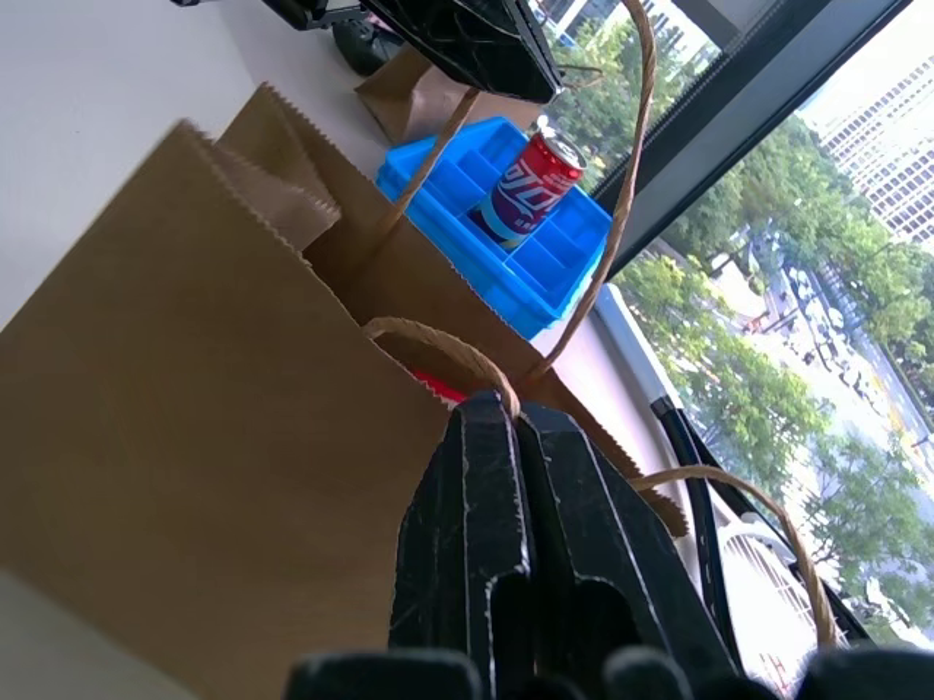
The real width of the can is roughly 5.0 cm.
Tip to tip, the can measures about 10.1 cm.
From the viewpoint of this photo, the can is 47.9 cm away.
